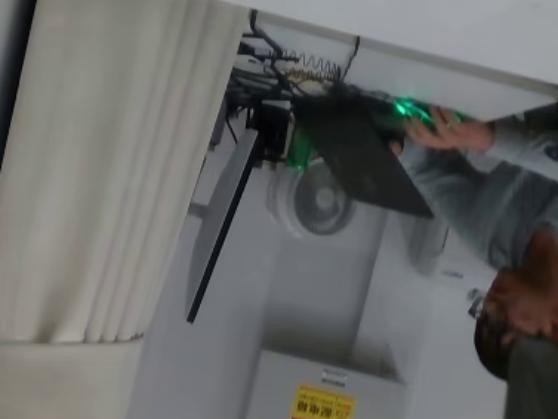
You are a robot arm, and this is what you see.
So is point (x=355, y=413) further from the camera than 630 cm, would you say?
No
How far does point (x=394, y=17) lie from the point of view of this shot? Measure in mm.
639 mm
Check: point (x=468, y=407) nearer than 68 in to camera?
No
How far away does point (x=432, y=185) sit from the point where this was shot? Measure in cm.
215.2 cm
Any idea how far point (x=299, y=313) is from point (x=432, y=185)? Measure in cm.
111.3 cm
